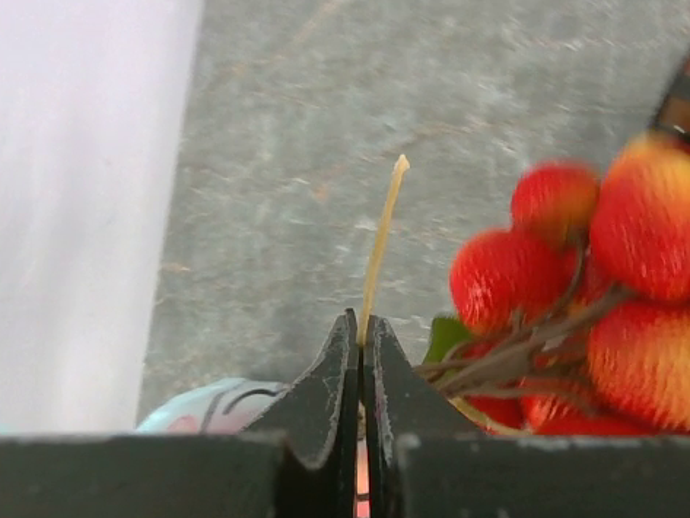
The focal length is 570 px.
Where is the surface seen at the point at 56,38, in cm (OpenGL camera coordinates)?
(-29.4, 22.5, -58.7)

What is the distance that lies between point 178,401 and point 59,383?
334 mm

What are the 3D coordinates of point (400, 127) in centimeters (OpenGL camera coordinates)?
(3.5, 8.3, -35.9)

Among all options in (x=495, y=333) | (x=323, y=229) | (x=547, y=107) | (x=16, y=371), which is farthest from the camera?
(x=16, y=371)

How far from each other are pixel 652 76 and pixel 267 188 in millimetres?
306

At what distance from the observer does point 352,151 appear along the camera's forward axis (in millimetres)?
393

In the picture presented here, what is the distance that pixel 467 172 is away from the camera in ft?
1.04

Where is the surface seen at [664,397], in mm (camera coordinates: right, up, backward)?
(78, -34, -135)

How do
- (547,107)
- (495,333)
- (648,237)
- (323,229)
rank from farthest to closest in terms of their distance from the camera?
(323,229), (547,107), (495,333), (648,237)

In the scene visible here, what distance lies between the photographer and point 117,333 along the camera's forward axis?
0.71 metres

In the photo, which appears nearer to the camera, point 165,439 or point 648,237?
point 165,439

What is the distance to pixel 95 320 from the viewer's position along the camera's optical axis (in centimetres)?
68.8

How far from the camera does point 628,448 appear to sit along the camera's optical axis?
0.109ft

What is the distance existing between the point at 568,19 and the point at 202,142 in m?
0.39

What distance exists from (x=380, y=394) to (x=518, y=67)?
25.1cm

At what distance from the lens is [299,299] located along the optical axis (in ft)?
1.41

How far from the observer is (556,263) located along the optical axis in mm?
165

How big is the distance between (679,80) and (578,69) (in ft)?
0.21

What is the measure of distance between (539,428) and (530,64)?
205 mm

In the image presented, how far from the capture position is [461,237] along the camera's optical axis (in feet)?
1.04

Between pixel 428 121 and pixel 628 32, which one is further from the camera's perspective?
pixel 428 121

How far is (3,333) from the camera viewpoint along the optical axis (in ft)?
2.07

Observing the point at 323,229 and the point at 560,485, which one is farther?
the point at 323,229
